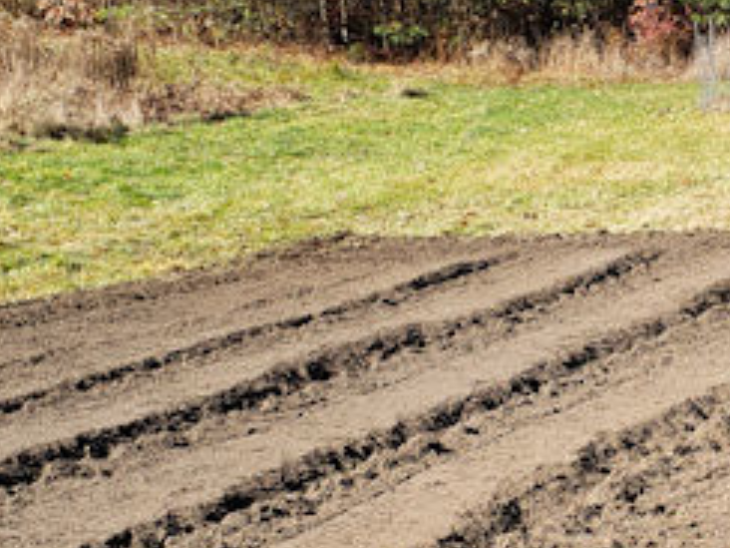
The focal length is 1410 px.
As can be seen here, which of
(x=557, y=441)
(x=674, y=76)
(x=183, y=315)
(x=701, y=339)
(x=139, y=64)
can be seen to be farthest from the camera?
(x=674, y=76)

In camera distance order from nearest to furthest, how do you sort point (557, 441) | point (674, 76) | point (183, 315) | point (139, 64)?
1. point (557, 441)
2. point (183, 315)
3. point (139, 64)
4. point (674, 76)

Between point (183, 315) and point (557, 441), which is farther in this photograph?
point (183, 315)

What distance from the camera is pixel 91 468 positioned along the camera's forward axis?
549cm

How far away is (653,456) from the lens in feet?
16.9

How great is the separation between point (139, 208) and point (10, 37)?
693 centimetres

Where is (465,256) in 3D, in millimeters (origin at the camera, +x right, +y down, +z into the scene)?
(676, -122, 9526)

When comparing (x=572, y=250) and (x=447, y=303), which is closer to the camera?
(x=447, y=303)

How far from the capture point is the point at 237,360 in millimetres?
6963

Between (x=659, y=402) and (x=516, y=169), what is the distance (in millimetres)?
7998

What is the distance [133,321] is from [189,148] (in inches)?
310

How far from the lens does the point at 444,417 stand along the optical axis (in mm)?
5849

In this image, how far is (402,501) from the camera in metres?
4.91

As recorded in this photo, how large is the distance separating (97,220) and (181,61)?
11.9m

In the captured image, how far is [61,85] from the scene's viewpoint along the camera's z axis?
56.7ft

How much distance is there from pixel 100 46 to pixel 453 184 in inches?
289

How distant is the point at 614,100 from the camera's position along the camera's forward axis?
20598 millimetres

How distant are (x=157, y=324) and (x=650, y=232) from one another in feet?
12.7

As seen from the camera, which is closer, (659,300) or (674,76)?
(659,300)

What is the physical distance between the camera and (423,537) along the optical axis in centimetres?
454

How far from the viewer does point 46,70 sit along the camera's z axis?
17.7 metres

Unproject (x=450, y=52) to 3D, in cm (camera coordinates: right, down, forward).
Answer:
(169, -429, 2779)

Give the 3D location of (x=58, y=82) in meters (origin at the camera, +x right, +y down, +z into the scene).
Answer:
(-3.40, -2.18, 17.38)
